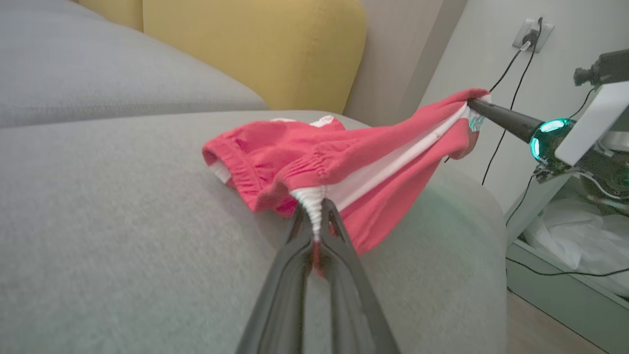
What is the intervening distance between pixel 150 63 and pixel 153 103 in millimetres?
209

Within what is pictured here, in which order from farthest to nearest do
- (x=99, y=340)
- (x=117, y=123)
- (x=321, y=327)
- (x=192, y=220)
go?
(x=117, y=123) > (x=192, y=220) > (x=321, y=327) > (x=99, y=340)

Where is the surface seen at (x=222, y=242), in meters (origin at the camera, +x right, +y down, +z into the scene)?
(-0.063, 0.037, 0.164)

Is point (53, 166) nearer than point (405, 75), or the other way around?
point (53, 166)

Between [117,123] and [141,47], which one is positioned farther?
[141,47]

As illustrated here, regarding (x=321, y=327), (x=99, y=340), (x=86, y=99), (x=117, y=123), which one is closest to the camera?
(x=99, y=340)

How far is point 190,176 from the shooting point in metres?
0.21

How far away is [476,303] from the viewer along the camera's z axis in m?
0.21

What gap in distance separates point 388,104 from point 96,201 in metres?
0.88

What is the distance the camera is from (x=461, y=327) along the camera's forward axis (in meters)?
0.18

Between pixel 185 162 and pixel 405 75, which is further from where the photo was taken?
pixel 405 75

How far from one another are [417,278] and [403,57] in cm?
81.3

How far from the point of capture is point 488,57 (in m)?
0.87

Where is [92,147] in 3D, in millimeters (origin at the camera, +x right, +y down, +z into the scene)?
(-209, -39, 218)

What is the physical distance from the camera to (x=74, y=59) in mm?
482

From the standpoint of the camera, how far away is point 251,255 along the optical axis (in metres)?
0.16

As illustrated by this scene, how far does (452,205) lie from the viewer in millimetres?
349

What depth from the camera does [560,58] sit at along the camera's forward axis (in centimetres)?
75.4

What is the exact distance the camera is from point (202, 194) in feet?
0.65

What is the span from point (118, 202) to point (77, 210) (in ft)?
0.07

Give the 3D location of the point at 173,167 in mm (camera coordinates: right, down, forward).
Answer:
(-129, -19, 218)

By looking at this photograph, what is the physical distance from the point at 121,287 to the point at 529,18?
1.24 m

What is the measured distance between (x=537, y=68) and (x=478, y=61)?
0.630ft
